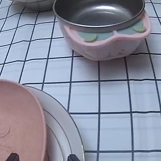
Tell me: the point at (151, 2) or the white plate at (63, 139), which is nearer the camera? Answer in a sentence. The nearer to the camera, of the point at (151, 2) and the white plate at (63, 139), is the white plate at (63, 139).
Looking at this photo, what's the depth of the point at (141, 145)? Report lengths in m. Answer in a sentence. The camera depth at the point at (141, 145) is 0.205 m.
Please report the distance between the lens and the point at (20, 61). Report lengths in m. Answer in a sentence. The distance between the lens and the point at (20, 61) is 0.309 m.
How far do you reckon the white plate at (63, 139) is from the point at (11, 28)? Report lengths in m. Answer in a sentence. A straight line from the white plate at (63, 139) to the point at (11, 28) would be 0.273 m long.
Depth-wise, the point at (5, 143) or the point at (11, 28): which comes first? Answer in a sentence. Between the point at (5, 143) and the point at (11, 28), the one more in the foreground is the point at (5, 143).
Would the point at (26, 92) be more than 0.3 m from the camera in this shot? no
